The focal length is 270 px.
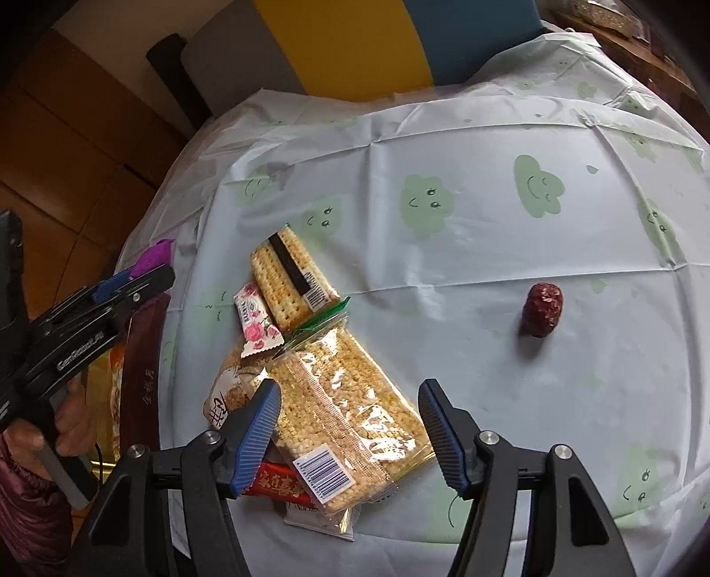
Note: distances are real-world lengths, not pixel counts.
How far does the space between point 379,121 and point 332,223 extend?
15.2 centimetres

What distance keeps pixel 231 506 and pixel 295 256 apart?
0.219 meters

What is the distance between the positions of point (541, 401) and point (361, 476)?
0.357 ft

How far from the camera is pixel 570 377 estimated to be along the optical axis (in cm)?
11.8

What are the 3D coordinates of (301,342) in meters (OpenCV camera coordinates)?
(-0.030, 0.021, 0.174)

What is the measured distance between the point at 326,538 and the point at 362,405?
10.6 cm

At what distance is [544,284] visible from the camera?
0.427ft

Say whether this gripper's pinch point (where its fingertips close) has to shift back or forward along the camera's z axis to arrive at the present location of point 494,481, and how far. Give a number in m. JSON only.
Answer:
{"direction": "back", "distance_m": 0.076}

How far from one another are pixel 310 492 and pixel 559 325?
17.1 centimetres

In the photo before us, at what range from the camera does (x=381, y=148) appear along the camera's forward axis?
24.0cm

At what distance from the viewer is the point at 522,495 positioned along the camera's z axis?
0.105 metres

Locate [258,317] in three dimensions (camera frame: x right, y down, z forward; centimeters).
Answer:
(-6.9, 0.6, 20.2)

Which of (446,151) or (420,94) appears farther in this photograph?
(420,94)

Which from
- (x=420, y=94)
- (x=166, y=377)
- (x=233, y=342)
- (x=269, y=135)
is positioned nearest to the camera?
(x=233, y=342)

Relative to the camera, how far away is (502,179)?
0.178m

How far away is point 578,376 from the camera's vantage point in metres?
0.116

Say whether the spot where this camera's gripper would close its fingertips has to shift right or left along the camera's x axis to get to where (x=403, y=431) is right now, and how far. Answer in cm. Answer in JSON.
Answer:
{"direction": "right", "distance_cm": 2.7}

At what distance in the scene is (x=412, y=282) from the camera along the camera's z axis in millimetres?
182

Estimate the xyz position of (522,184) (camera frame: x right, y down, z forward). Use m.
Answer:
(0.139, -0.101, 0.170)

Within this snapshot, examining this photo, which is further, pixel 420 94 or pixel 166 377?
pixel 420 94

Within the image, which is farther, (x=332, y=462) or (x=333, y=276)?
(x=333, y=276)

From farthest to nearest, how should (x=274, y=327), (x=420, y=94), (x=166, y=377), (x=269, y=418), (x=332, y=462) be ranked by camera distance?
1. (x=420, y=94)
2. (x=166, y=377)
3. (x=274, y=327)
4. (x=332, y=462)
5. (x=269, y=418)

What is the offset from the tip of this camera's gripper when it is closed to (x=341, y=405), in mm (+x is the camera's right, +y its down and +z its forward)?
(-5, 15, 12)

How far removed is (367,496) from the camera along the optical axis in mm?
115

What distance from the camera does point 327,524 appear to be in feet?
0.445

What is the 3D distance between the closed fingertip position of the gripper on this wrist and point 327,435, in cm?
3.1

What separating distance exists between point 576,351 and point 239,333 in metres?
0.257
